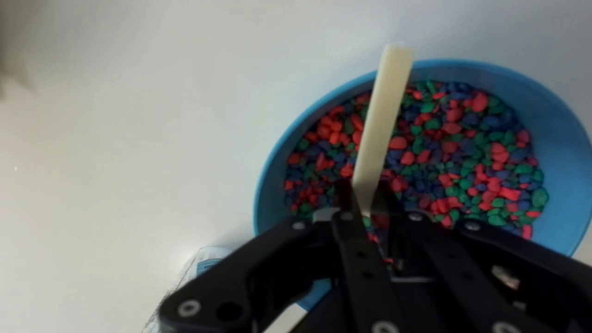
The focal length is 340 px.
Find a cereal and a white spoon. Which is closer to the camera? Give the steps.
Cereal: at (444, 152), depth ≈ 19.1 cm
White spoon: at (383, 118), depth ≈ 14.0 cm
Depths: 14.0 < 19.1
Answer: white spoon
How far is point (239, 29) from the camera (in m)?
0.200
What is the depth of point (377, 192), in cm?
15.8
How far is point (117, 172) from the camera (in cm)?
25.0
